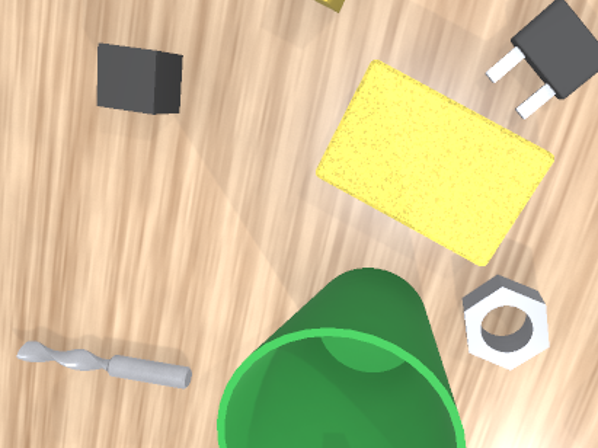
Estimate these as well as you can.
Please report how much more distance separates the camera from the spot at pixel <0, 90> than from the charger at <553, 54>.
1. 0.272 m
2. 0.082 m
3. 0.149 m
2
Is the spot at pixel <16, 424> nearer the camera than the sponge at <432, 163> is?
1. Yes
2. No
2
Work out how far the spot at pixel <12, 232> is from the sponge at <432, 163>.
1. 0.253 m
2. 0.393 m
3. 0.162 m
1
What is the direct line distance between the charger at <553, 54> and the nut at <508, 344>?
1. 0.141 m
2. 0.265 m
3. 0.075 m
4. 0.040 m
1
